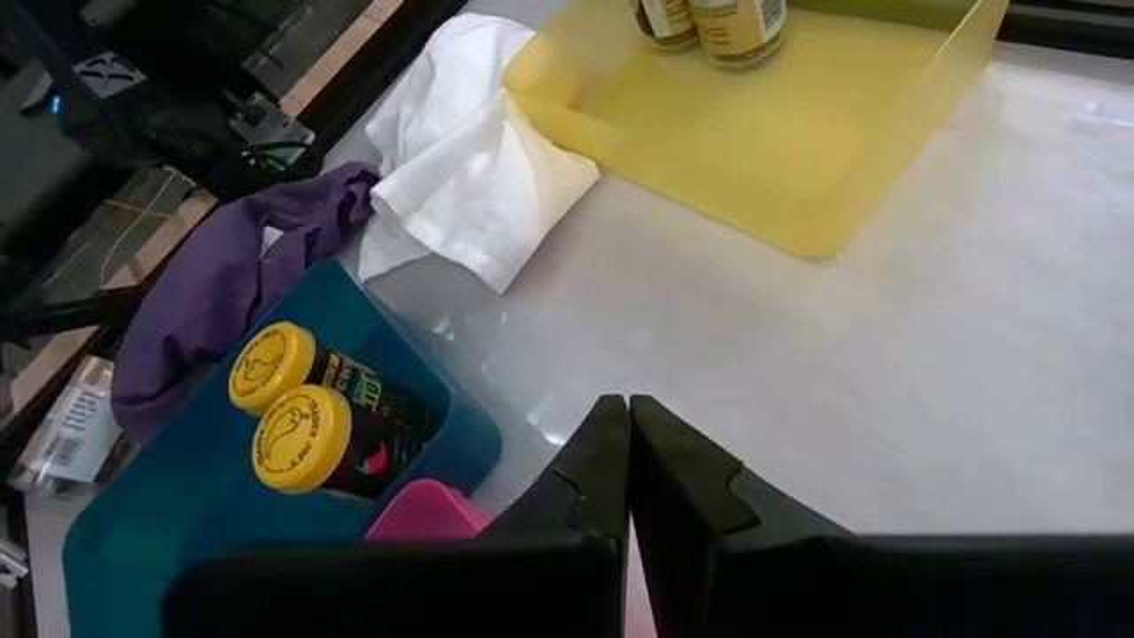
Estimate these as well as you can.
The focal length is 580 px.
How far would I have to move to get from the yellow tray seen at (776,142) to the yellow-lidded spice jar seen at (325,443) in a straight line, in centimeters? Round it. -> 31
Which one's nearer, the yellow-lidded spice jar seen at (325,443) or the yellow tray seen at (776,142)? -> yellow-lidded spice jar
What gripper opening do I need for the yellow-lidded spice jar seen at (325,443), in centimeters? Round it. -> 4
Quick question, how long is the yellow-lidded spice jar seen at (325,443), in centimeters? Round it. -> 7
